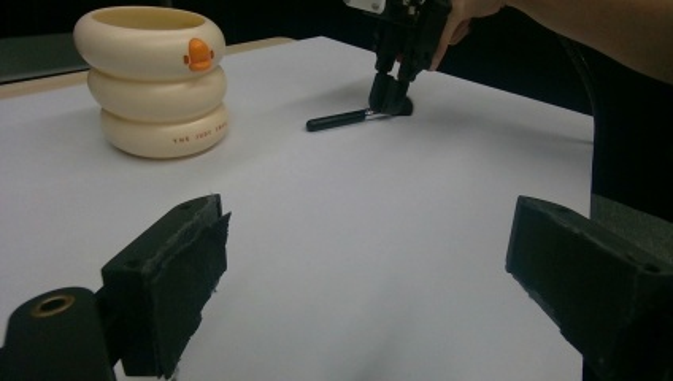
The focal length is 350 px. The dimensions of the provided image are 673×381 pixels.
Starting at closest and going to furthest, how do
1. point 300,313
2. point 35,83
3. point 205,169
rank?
point 300,313
point 205,169
point 35,83

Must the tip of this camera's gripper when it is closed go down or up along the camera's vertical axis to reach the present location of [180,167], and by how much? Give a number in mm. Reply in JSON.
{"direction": "up", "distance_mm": 26}

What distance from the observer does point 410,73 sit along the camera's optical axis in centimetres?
36.0

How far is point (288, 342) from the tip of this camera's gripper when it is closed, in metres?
0.099

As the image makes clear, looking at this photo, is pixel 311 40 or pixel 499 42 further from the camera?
pixel 499 42

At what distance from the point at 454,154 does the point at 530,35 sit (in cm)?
75.7

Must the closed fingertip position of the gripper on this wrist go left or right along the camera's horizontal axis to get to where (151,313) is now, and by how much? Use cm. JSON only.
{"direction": "left", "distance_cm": 4.4}

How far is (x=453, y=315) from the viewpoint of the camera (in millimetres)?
202

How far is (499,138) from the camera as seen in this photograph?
0.408 metres

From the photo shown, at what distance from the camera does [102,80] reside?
24.7 centimetres

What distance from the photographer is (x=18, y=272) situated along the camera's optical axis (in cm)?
18.5

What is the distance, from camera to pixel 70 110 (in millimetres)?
327

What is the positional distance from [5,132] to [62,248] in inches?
6.44

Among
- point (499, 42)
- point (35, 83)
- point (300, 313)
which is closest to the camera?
point (300, 313)

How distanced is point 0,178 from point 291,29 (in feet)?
4.262

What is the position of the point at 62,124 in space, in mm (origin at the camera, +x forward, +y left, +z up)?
(305, 245, 59)

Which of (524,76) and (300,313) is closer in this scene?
(300,313)

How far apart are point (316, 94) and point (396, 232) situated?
25.1cm

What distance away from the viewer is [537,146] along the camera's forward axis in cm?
40.3

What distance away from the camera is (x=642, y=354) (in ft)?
0.218

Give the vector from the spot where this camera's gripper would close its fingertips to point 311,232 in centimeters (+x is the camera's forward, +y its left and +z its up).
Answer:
(12.7, 2.7, -2.2)

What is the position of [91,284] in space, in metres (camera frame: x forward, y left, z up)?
(0.184, 0.132, -0.051)

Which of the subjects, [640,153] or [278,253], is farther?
[640,153]

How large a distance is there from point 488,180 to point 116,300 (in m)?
0.325

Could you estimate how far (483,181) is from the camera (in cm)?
32.6

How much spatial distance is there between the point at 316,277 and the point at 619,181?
1.228 m

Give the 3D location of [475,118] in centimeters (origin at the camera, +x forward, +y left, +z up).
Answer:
(44.7, -18.0, 9.4)
